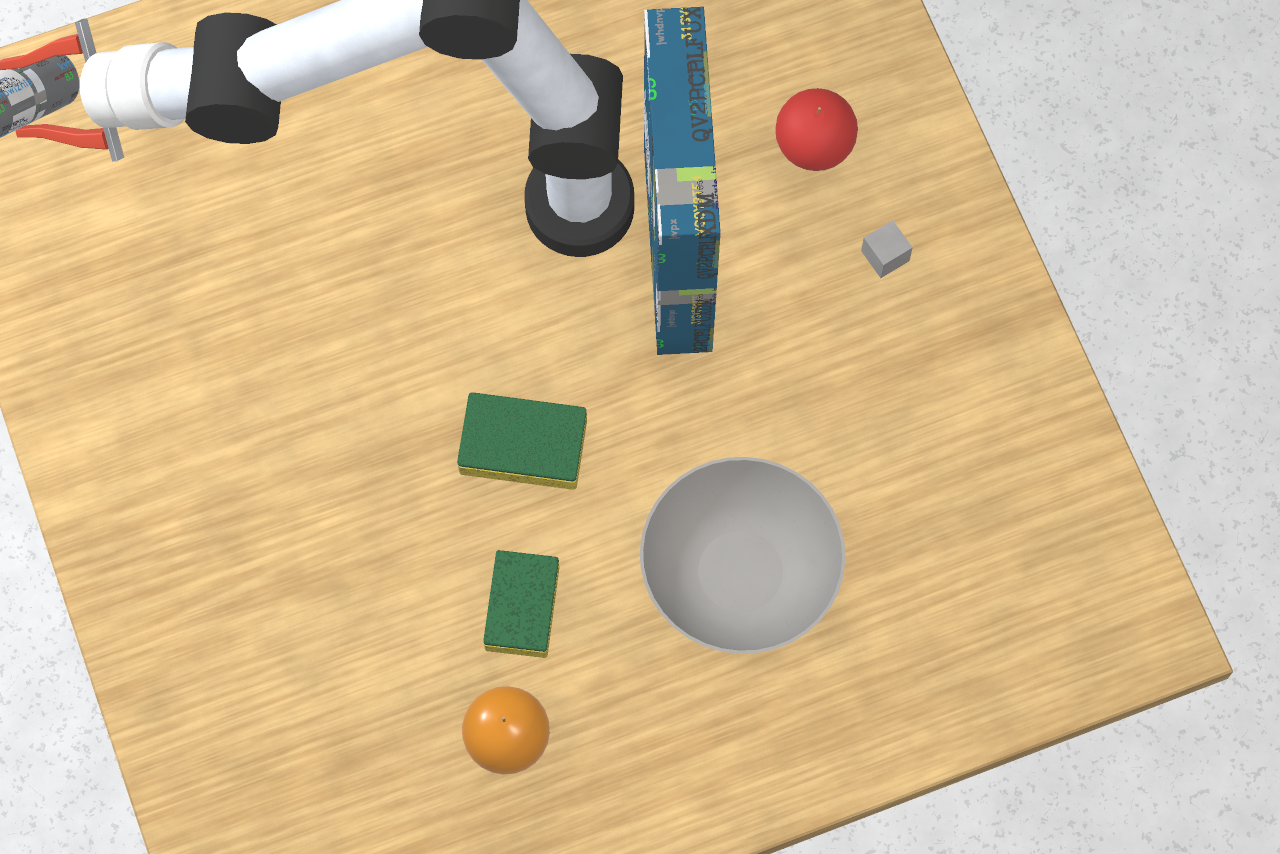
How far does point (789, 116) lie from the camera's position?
268.8 centimetres

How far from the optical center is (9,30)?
3.59 metres

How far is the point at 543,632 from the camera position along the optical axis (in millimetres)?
2562

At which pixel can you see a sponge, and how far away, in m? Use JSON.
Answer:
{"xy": [522, 440], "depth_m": 2.617}

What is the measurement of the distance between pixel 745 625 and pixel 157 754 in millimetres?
523

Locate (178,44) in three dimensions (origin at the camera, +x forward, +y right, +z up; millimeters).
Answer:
(2780, -435, 361)

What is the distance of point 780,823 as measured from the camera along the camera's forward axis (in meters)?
2.54

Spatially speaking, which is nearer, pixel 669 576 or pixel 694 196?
pixel 694 196

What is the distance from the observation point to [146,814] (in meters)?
2.54

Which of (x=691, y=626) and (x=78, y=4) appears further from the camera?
(x=78, y=4)

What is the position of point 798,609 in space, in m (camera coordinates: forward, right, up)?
(2.578, 0.139, -0.160)

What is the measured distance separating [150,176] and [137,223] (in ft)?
0.16

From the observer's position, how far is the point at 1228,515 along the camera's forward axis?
3.38m

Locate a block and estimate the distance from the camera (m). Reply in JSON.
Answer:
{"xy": [886, 249], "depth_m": 2.676}

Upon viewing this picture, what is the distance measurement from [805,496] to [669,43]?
418 millimetres

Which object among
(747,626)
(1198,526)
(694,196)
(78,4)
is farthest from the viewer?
(78,4)

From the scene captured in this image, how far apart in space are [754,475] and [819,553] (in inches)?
3.52

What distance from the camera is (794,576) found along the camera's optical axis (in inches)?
102.41

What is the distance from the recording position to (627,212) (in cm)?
268.7
